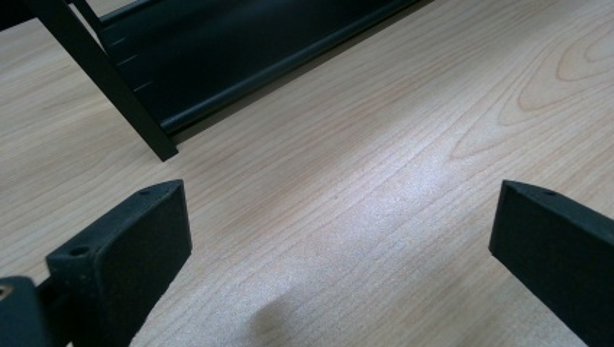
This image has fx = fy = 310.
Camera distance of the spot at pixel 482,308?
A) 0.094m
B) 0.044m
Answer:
A)
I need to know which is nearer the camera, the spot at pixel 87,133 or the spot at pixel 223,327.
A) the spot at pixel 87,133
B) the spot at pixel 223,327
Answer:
B)
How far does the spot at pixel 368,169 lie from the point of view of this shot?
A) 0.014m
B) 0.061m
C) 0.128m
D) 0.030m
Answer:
C)
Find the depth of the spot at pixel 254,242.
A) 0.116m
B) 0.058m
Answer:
A)
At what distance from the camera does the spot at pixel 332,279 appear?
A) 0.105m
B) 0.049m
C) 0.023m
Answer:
A)
